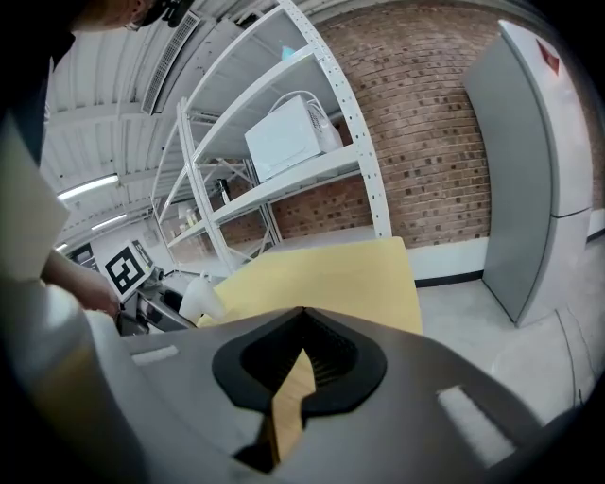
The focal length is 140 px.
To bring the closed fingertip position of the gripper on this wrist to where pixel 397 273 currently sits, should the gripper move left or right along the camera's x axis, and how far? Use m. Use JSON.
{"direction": "right", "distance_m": 0.187}

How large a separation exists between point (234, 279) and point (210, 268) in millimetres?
984

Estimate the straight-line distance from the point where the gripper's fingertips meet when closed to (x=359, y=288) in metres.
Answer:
0.193

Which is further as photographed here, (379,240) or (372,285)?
(379,240)

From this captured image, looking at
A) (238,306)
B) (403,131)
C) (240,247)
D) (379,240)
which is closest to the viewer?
(238,306)

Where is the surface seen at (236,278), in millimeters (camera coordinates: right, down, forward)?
(-269, 153, 500)

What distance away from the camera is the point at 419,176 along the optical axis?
752 millimetres

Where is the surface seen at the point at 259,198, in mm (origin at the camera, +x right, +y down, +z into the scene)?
(-204, -168, 580)

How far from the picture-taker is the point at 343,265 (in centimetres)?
36.0

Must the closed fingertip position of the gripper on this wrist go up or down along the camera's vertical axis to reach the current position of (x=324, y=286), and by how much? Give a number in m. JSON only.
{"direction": "down", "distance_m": 0.055}

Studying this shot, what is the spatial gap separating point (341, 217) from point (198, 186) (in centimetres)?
104.6

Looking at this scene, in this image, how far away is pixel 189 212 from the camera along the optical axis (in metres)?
1.072

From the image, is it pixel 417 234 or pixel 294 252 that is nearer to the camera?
pixel 294 252

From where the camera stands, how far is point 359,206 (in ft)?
3.294

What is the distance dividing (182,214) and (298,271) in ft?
5.636

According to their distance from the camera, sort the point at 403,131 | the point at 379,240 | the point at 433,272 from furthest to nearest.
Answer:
the point at 433,272 → the point at 403,131 → the point at 379,240

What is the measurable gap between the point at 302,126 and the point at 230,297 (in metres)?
0.593

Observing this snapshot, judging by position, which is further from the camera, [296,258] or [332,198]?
[332,198]

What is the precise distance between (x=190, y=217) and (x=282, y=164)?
113.6cm

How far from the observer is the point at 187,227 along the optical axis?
4.145ft

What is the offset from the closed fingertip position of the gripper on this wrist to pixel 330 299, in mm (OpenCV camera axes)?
(52, 66, 156)

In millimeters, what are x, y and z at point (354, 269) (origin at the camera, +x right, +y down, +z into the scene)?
(111, 75, 324)

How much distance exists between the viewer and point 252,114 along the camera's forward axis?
0.545 m

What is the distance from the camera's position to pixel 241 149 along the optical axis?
34.58 inches

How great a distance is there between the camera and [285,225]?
4.483 feet

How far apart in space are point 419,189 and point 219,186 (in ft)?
4.173

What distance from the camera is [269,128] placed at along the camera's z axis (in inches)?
17.52
